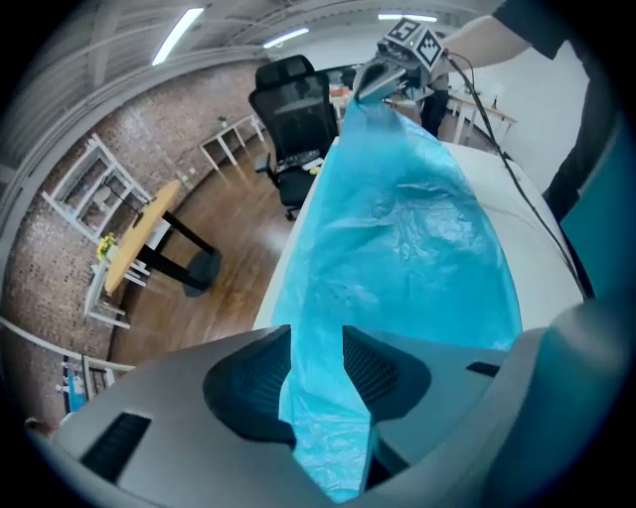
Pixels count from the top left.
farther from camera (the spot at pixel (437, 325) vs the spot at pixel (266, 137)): The spot at pixel (266, 137).
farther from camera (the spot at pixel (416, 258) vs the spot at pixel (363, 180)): The spot at pixel (363, 180).
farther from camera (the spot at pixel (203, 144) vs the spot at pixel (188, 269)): The spot at pixel (203, 144).
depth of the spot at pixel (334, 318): 15.9cm.
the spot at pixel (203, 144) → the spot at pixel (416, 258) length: 391.9cm.
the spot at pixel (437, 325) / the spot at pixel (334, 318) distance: 11.5cm.
